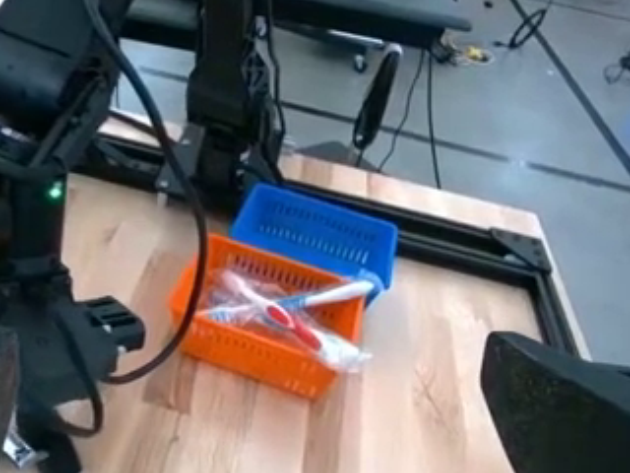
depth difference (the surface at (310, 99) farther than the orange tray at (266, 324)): 2572 mm
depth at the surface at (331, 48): 3714 mm
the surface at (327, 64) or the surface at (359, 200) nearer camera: The surface at (359, 200)
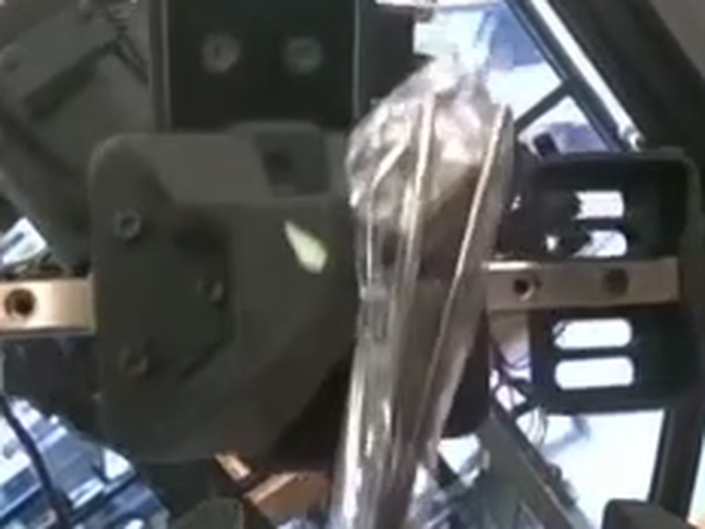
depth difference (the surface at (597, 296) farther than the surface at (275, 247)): 34 mm
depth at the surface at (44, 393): 191 mm
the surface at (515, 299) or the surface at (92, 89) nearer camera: The surface at (515, 299)
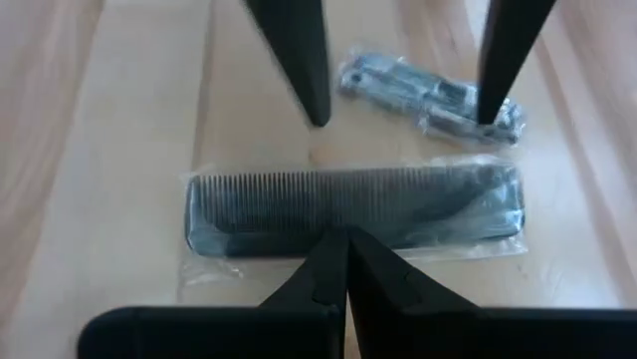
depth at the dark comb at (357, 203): 120 mm
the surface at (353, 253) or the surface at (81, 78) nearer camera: The surface at (353, 253)
